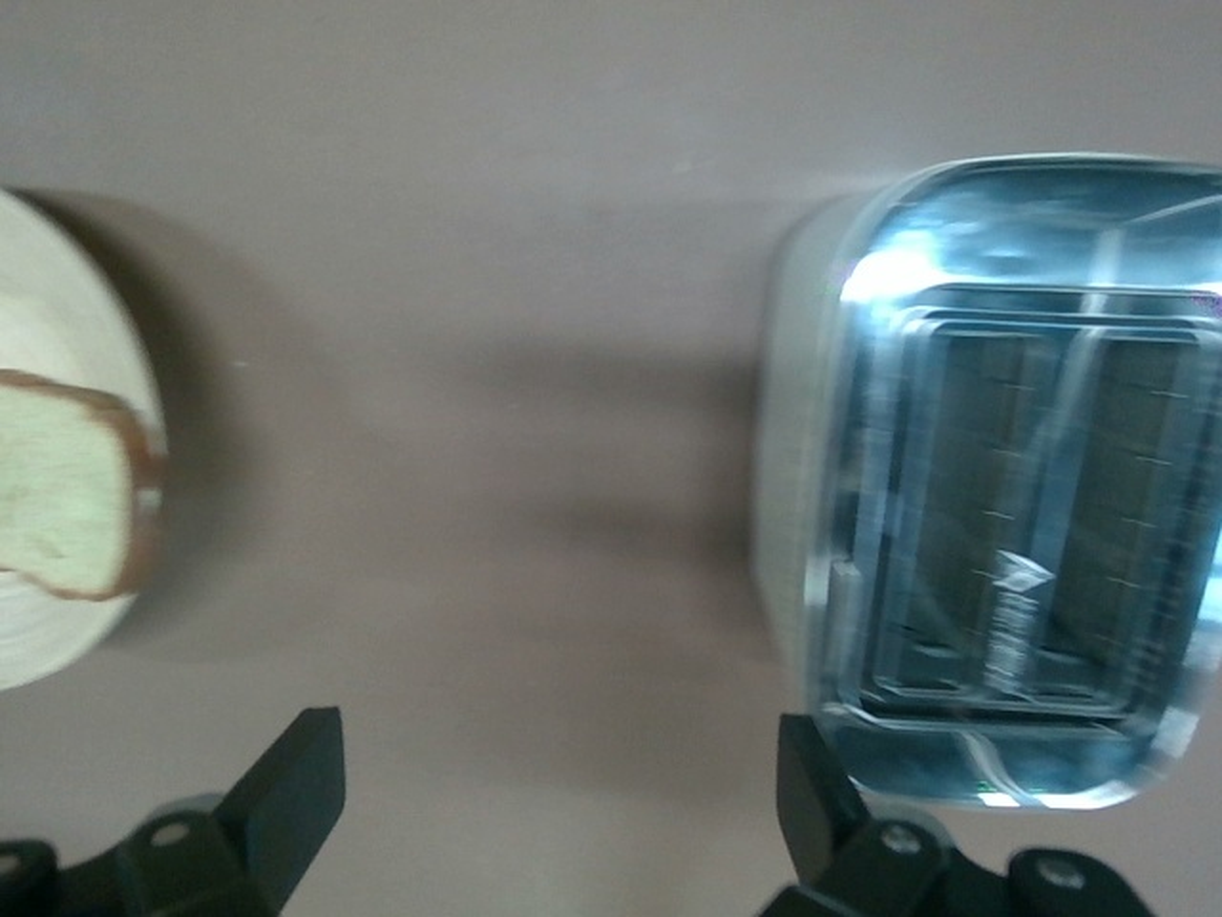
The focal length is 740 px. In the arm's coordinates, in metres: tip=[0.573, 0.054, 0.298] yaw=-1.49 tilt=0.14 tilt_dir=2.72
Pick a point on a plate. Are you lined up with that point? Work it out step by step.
Plate: at (65, 325)
Going straight down, the gripper lands at: (625, 445)
Gap right in the image ≈ -0.333 m
Gap up in the image ≈ 0.075 m
Image right, in the arm's axes = (cos(yaw), sin(yaw)) = (cos(-1.49), sin(-1.49)) = (0.081, -0.997)
Image up, in the arm's axes = (-sin(yaw), cos(yaw)) = (0.997, 0.081)
Move = gap right × image right + gap up × image up = -0.333 × (0.081, -0.997) + 0.075 × (0.997, 0.081) = (0.048, 0.338) m
Target = tip + move = (0.573, 0.054) + (0.048, 0.338) = (0.621, 0.392) m
Length of the move = √(0.048² + 0.338²) = 0.341 m
Lined up (within 0.02 m)? 0.341 ≥ 0.02, so no
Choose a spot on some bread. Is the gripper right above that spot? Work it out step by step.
Bread: at (79, 467)
Going straight down, the gripper lands at: (625, 445)
Gap right in the image ≈ -0.345 m
Gap up in the image ≈ -0.013 m
Image right, in the arm's axes = (cos(yaw), sin(yaw)) = (cos(-1.49), sin(-1.49)) = (0.081, -0.997)
Image up, in the arm's axes = (-sin(yaw), cos(yaw)) = (0.997, 0.081)
Move = gap right × image right + gap up × image up = -0.345 × (0.081, -0.997) + (-0.013) × (0.997, 0.081) = (-0.041, 0.343) m
Target = tip + move = (0.573, 0.054) + (-0.041, 0.343) = (0.532, 0.397) m
Length of the move = √((-0.041)² + 0.343²) = 0.345 m
Lined up (within 0.02 m)? 0.345 ≥ 0.02, so no
